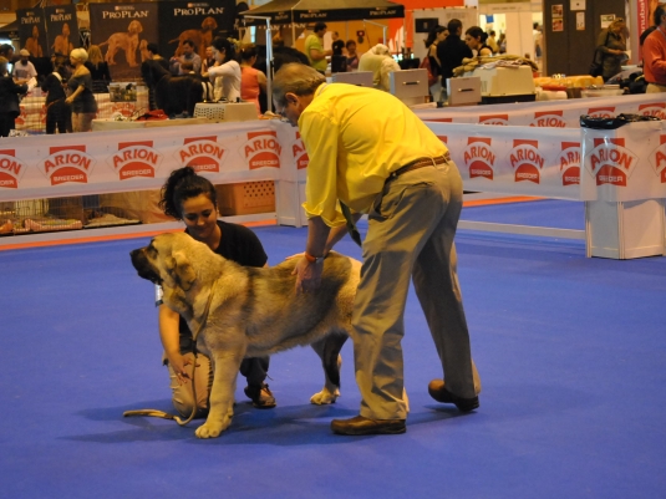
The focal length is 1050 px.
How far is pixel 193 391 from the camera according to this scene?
506 centimetres

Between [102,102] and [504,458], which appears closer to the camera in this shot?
[504,458]

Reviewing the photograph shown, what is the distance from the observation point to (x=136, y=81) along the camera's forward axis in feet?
72.2

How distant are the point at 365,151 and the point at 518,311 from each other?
10.3 feet

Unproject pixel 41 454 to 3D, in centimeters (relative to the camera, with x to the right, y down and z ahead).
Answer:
(-131, 93, 472)

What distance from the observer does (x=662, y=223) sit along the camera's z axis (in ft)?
29.6

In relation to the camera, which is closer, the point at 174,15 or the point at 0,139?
the point at 0,139

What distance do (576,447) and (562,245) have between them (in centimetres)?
554

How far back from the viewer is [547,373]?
5.70m

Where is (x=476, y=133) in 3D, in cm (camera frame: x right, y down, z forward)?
(141, -114, 1032)

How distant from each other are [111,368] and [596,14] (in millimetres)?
19434

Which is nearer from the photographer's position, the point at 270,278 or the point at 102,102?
the point at 270,278

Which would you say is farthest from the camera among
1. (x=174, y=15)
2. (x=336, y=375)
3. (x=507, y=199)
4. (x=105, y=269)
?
(x=174, y=15)

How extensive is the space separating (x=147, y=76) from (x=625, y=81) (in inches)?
293

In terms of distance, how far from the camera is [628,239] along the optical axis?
29.2ft

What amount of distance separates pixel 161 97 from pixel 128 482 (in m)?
10.8

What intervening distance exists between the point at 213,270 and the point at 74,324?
303 centimetres

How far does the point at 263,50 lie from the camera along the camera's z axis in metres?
17.7

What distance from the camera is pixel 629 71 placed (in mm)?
17431

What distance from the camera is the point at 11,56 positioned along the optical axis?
76.9 ft

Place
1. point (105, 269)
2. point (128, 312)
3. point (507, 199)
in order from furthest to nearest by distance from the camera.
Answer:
point (507, 199)
point (105, 269)
point (128, 312)

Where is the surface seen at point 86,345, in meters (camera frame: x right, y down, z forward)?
(-1.61, 0.63, 6.85)

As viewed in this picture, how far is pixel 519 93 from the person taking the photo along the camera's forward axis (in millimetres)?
13536
